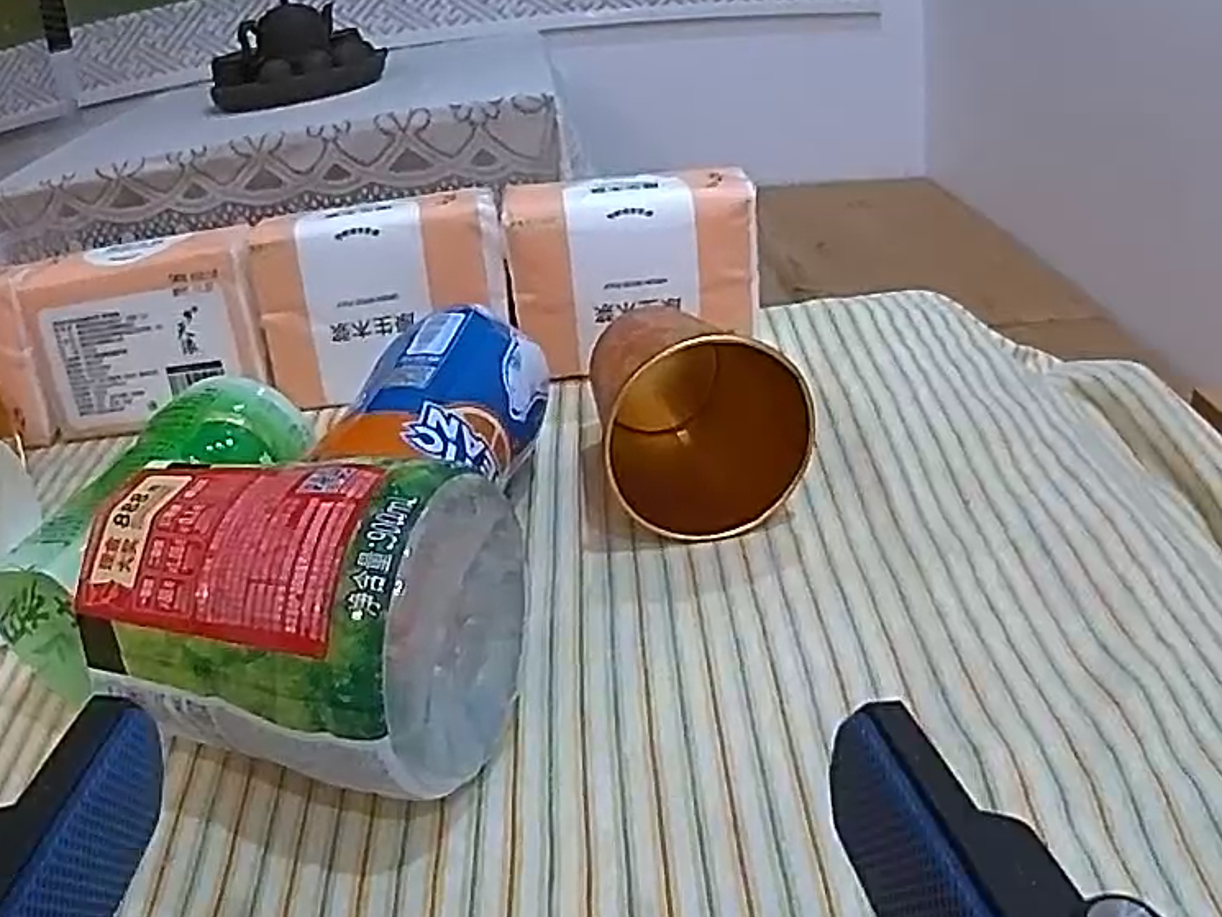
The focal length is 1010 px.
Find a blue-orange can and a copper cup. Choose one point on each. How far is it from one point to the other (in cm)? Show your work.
Blue-orange can: pixel (445, 396), depth ~ 33.4 cm
Copper cup: pixel (701, 422), depth ~ 36.2 cm
Offset across the image ~ 9.2 cm
Depth offset = 36.2 - 33.4 = 2.8 cm
Total distance = sqrt(offset across the image**2 + depth offset**2) = sqrt(9.2**2 + 2.8**2) = 9.6 cm
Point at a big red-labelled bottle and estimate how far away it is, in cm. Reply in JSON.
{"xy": [305, 612], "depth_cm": 21.7}
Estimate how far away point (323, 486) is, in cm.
23.8
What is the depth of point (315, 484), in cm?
23.9
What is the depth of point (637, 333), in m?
0.356
